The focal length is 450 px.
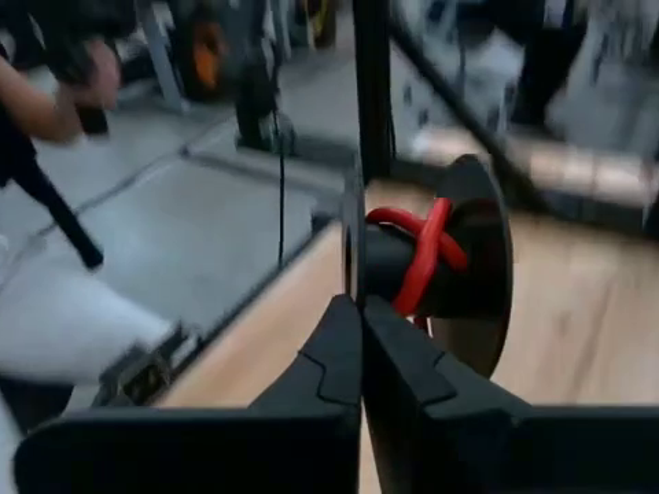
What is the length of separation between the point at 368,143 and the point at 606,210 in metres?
0.30

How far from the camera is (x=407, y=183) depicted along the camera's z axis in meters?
0.64

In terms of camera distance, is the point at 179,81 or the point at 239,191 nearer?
the point at 239,191

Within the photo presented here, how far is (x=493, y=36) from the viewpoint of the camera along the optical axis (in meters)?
2.26

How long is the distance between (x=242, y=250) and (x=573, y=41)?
6.420ft

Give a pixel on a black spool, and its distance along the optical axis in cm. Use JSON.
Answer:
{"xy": [478, 268], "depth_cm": 12.6}

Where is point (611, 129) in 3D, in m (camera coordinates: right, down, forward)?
(1.517, -0.633, 2.439)

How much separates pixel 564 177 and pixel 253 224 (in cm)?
154.6

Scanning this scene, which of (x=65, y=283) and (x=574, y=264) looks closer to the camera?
(x=574, y=264)

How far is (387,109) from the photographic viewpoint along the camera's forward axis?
0.59m

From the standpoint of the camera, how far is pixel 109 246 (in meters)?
1.98

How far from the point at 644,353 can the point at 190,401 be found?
40.5cm

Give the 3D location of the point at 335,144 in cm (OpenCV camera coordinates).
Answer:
(0.9, -17.0, 73.9)

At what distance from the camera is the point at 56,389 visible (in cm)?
66.9

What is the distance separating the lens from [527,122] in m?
2.57

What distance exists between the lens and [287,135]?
0.77 m

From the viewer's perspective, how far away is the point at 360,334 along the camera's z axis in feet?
0.27

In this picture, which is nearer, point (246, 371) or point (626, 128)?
point (246, 371)
